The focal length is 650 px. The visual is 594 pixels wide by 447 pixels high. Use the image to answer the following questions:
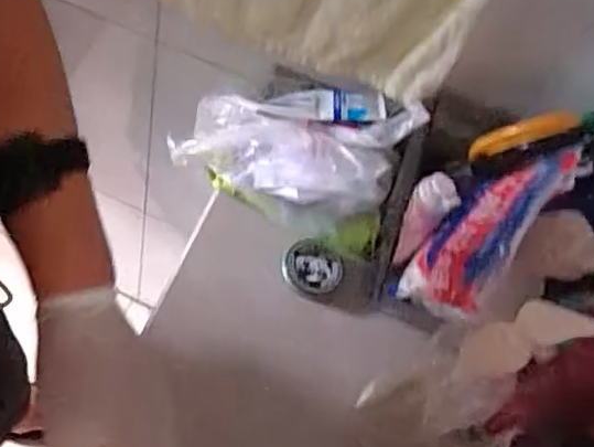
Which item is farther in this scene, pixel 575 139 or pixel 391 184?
pixel 391 184

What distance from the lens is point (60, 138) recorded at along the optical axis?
374 mm

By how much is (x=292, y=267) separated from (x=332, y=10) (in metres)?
0.225

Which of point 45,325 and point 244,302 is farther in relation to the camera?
point 244,302

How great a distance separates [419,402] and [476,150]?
0.654 feet

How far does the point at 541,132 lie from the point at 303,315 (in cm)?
23.7

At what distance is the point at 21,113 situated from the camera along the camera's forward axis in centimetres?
35.9

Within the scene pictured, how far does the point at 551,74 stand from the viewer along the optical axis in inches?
23.15

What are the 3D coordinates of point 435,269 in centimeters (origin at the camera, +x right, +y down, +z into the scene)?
(10.0, 3.2, 52.6)

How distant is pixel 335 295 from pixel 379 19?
0.235 metres

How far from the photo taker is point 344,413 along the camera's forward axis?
0.553 metres

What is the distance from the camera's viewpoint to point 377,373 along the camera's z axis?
1.857ft

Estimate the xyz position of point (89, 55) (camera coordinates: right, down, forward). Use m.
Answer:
(-0.239, -0.193, 0.716)

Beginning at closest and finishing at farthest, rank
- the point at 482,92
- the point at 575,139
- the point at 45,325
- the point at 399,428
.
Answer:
the point at 45,325 < the point at 575,139 < the point at 399,428 < the point at 482,92

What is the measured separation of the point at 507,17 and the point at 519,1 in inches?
0.64

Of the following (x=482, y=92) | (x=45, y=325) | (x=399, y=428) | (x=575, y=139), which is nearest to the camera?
(x=45, y=325)

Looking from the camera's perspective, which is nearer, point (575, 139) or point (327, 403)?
point (575, 139)

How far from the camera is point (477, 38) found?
0.582 m

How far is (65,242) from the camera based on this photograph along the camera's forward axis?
0.391 m

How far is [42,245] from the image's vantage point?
387 mm

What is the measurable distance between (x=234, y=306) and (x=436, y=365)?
0.168 metres

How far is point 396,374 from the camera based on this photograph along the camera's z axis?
22.22 inches

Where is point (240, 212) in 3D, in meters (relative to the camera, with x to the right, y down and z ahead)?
(-0.053, -0.011, 0.607)
